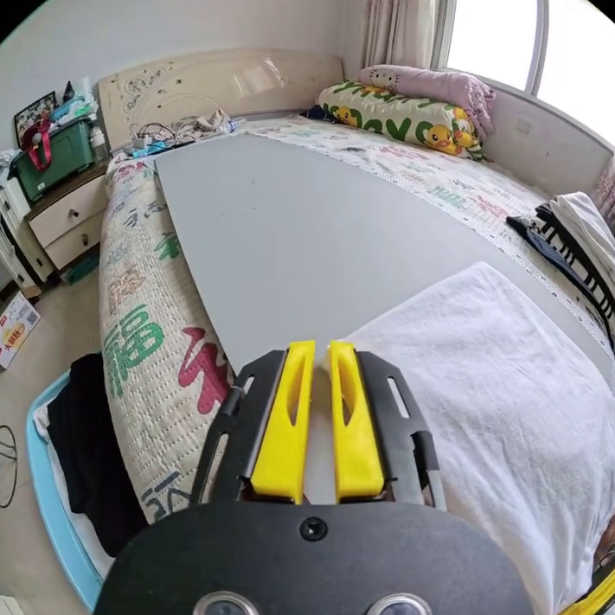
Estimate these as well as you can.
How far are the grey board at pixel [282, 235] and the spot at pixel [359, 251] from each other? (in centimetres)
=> Just about 14.8 centimetres.
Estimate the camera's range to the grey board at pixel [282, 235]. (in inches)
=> I'd estimate 18.0 inches.
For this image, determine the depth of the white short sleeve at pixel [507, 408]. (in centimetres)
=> I'd estimate 21.5 centimetres.
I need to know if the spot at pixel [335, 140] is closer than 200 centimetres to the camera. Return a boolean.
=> True
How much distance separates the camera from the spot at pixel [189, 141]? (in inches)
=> Roughly 56.3 inches.
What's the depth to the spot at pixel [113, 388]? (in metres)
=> It's 0.281 metres away.
